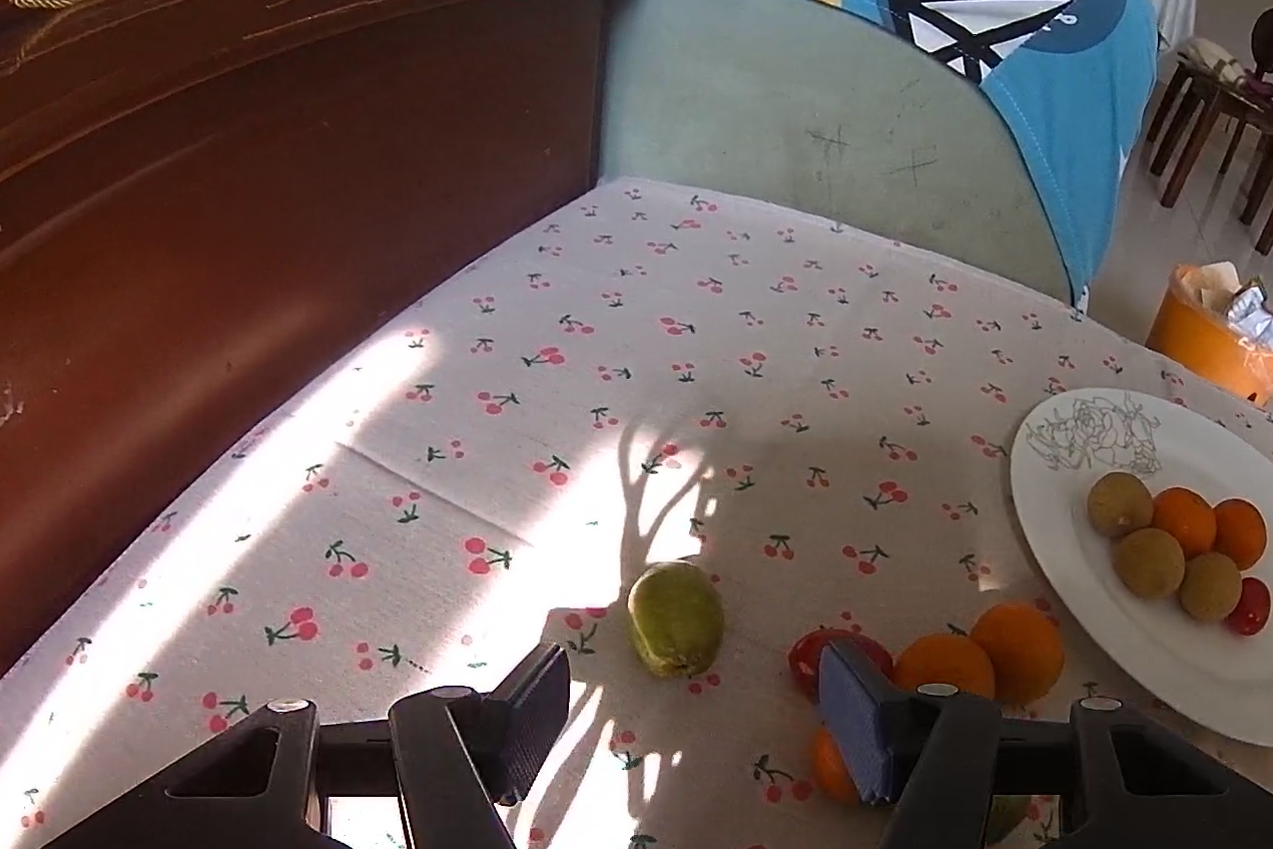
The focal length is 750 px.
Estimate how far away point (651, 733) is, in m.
0.207
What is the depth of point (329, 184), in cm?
25.7
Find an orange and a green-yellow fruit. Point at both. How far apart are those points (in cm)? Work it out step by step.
Orange: at (1024, 651), depth ≈ 21.2 cm
Green-yellow fruit: at (673, 609), depth ≈ 21.3 cm
Gap in the image plane ≈ 10.9 cm
Depth gap = 21.3 - 21.2 = 0.1 cm
Straight-line distance = √(gap in the image plane² + depth gap²) = √(10.9² + 0.1²) = 10.9 cm
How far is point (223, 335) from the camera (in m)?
0.237
